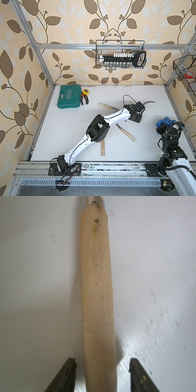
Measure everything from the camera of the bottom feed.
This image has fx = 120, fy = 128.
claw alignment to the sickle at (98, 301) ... left: 0.3 centimetres; up: 4.6 centimetres
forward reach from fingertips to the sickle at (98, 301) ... 1.3 centimetres
